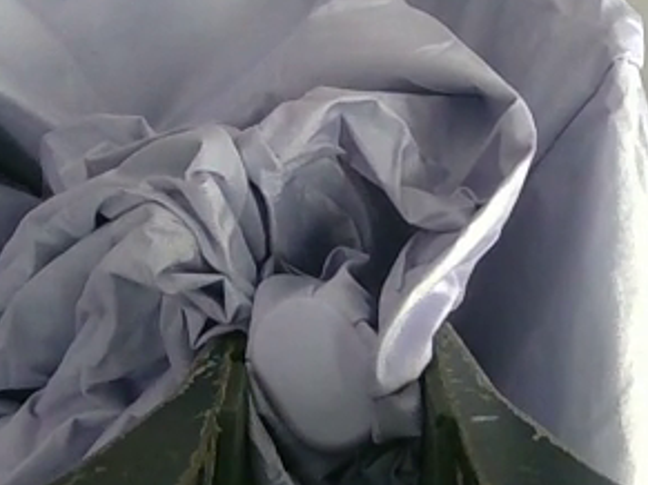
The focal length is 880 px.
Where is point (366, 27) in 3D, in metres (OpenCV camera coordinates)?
(0.009, -0.046, 0.185)

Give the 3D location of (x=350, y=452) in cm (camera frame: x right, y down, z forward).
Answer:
(0.4, 3.2, 13.3)

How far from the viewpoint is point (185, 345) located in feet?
0.490

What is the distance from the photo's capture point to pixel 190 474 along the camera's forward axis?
8.5 cm

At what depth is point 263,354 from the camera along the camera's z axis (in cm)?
13.3

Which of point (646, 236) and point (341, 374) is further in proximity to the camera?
point (646, 236)

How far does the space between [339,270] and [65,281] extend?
0.184ft

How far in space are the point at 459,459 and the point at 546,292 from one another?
83 millimetres

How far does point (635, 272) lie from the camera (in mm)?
159

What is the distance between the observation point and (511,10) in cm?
20.5

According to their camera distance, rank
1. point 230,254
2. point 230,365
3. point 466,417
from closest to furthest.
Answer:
point 466,417 < point 230,365 < point 230,254

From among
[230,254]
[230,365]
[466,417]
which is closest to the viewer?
[466,417]

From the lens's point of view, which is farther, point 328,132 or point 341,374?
point 328,132

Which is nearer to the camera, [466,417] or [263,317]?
[466,417]

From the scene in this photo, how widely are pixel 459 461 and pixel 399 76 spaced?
3.97 inches

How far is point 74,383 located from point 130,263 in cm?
2.8

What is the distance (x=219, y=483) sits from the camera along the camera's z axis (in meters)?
0.088

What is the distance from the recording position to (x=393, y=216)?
155 mm

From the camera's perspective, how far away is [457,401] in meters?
0.106

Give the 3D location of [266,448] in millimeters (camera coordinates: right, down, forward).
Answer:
(-8, 29, 122)

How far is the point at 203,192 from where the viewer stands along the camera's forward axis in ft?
0.495

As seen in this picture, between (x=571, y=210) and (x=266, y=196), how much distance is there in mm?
60

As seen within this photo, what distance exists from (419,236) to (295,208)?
0.90 inches
